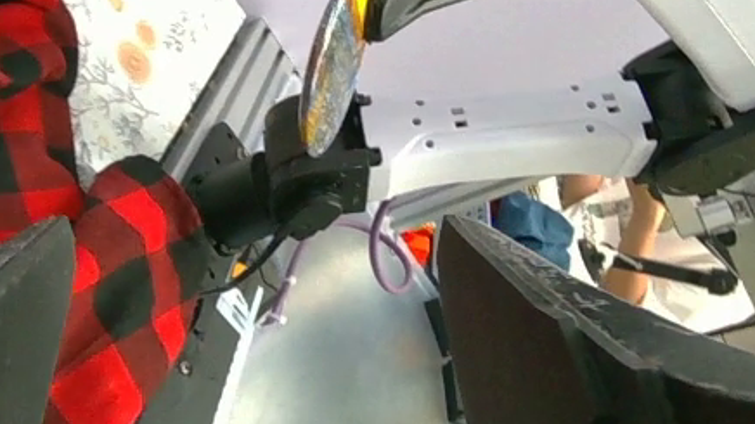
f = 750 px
[INFO] lateral correction for the brooch located at [333, 64]: Right
[INFO] the brooch located at [333, 64] depth: 6.6in
